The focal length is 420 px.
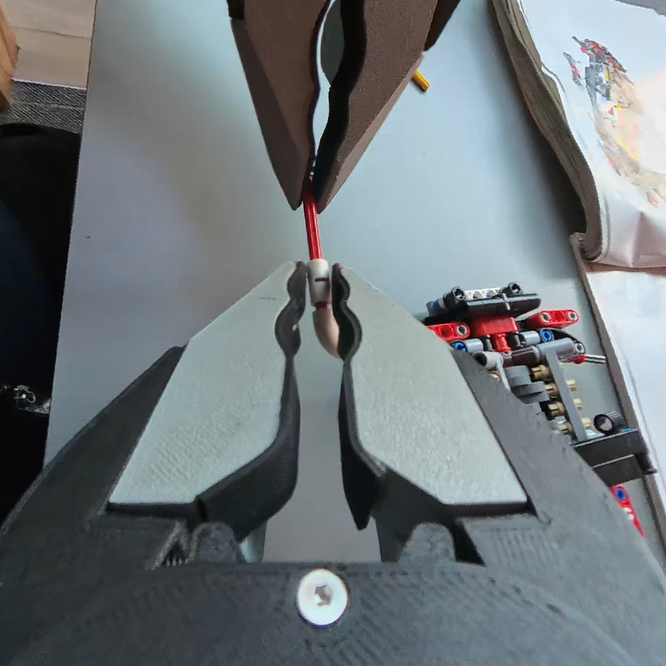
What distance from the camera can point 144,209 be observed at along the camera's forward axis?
0.186m

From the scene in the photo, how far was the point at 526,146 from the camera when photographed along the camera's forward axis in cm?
27.6

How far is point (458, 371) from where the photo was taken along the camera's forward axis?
91mm

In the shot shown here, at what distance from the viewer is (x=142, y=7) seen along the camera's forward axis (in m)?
0.219

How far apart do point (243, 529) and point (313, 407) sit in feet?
0.363

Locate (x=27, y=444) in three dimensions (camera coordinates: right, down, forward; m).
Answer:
(-0.148, 0.053, 0.202)

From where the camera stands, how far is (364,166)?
0.760 ft

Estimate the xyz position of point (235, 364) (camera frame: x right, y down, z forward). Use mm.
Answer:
(-21, 6, 91)

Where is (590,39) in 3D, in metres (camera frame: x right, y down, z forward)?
(0.195, -0.224, 0.311)

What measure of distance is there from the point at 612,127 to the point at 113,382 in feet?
1.105

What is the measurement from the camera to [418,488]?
68mm

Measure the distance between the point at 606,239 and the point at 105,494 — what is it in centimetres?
27.0

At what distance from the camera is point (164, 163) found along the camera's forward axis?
0.643 ft

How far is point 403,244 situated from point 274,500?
0.572ft

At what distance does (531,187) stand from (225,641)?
0.287 m

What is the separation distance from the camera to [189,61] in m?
0.218

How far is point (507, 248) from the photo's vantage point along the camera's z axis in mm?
244

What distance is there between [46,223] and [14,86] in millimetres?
940
